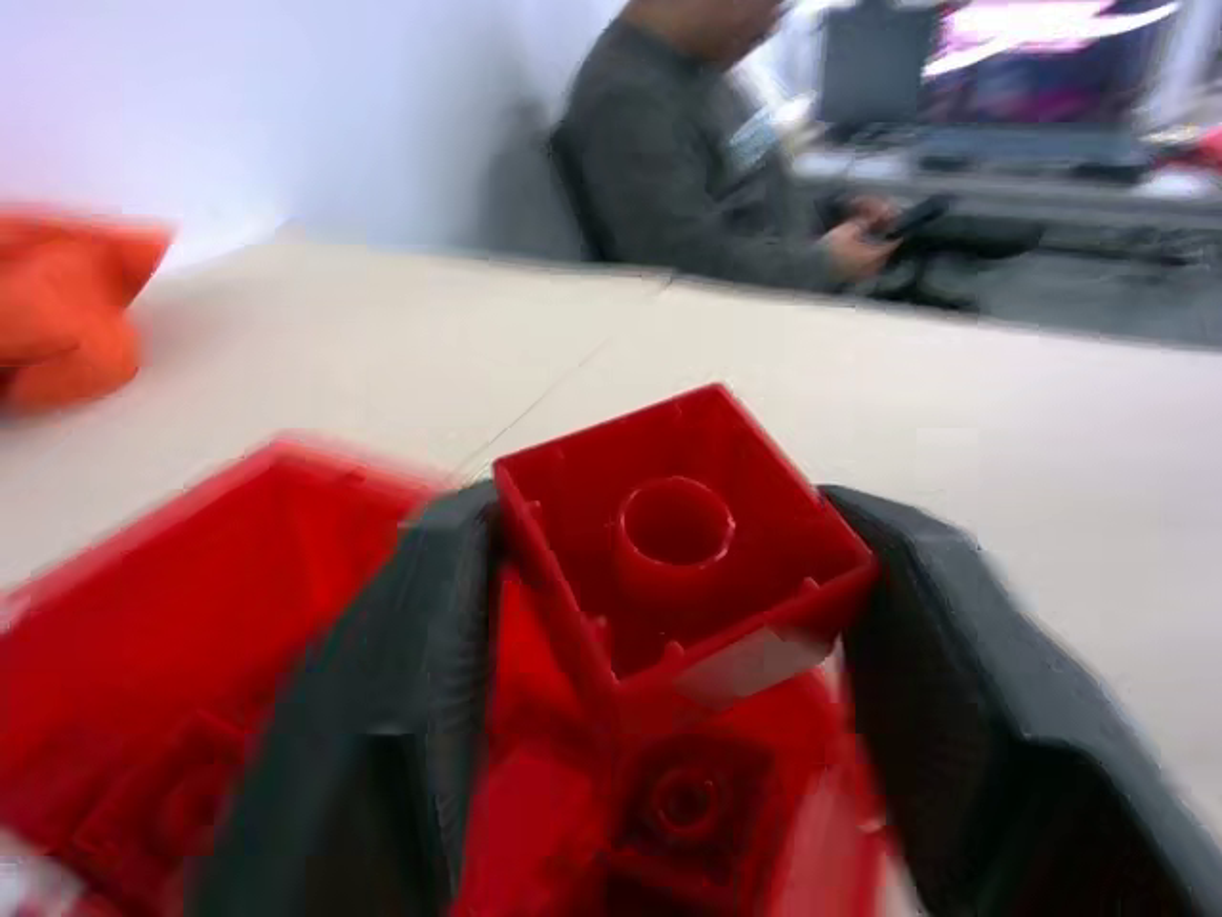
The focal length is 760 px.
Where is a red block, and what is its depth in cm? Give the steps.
Pixel: (694, 574)
Opposite edges: (633, 414), (751, 694)
Apparent span = √((751 − 633)² + (694 − 414)²) = 304 px
Physical span ≈ 3.8 cm
Depth = focal length × physical span ÷ apparent span = 760 × 3.8 ÷ 304 = 9.5 cm
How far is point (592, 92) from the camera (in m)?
0.883
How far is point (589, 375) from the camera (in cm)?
47.5
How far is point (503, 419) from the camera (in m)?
0.423
